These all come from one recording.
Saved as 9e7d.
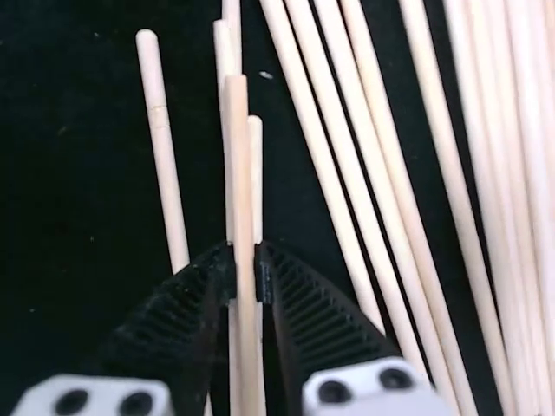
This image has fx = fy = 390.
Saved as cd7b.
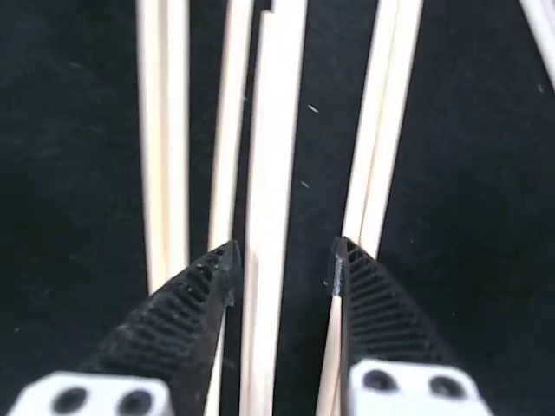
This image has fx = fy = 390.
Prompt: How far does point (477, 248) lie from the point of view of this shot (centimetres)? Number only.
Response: 13.8

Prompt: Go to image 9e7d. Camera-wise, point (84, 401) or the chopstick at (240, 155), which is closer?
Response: point (84, 401)

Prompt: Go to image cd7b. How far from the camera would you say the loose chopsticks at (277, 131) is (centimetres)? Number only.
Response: 12.5

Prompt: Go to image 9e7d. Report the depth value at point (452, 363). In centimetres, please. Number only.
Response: 13.9

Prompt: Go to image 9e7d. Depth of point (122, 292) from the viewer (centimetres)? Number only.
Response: 12.9

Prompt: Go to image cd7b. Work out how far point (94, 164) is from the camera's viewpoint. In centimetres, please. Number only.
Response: 12.7

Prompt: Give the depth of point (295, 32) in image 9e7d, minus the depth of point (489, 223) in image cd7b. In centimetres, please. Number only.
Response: -2.1

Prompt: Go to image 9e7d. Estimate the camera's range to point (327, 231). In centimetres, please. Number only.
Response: 12.8

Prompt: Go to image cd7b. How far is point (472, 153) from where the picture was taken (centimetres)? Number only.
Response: 13.3

